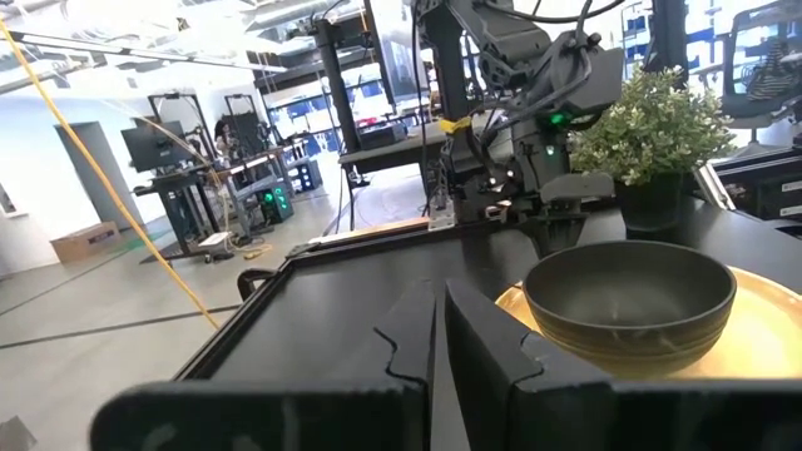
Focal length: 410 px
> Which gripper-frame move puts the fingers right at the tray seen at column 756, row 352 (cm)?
25.8 centimetres right / 13.8 centimetres down / 16.0 centimetres forward.
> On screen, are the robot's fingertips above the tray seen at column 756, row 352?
Yes.
